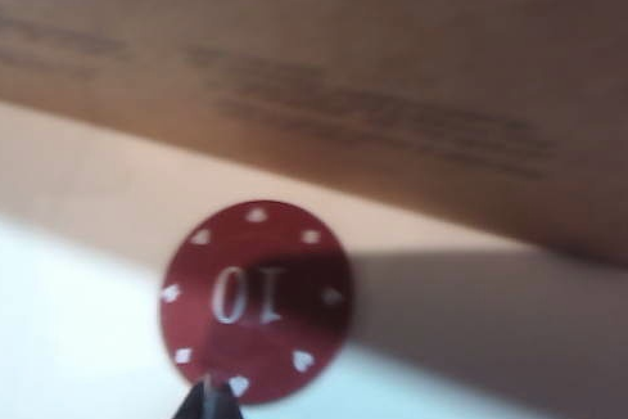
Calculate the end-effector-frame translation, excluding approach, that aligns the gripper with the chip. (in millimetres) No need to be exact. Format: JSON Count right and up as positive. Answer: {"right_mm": 6, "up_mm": 0}
